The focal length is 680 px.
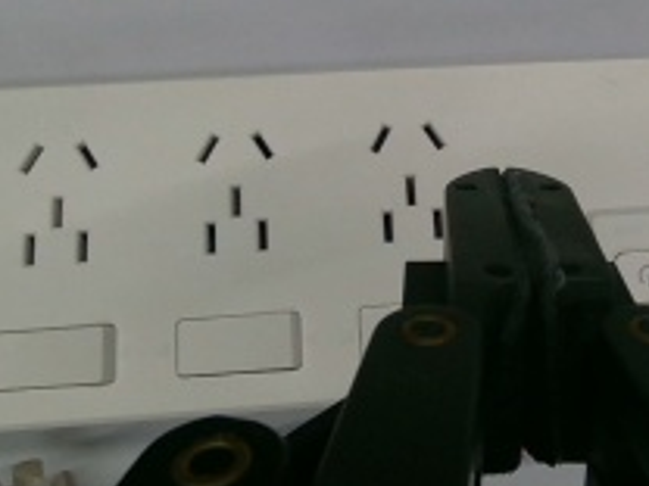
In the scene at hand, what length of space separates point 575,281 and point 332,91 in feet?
0.373

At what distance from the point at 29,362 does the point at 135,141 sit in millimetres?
58

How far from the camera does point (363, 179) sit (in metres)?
0.173

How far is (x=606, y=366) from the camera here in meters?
0.071

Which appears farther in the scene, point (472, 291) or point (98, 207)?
point (98, 207)

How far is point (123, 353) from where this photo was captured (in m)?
0.174

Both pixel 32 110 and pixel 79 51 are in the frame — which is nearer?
pixel 32 110

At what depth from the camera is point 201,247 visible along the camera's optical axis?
0.176 meters

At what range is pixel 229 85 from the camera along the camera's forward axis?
0.597 ft

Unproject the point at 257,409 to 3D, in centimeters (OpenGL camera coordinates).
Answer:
(-1.5, -4.0, -16.9)

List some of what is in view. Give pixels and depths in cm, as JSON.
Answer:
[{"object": "round power button", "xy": [647, 272], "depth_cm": 15.9}]

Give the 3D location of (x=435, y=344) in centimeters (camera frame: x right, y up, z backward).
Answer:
(1.2, -1.1, -7.2)

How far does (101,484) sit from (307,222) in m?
0.090

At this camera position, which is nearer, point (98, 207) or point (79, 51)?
point (98, 207)

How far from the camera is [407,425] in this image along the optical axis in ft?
0.201

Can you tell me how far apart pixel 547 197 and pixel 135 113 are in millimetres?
121

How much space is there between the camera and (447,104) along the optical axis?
17.3 centimetres

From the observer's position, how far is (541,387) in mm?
81
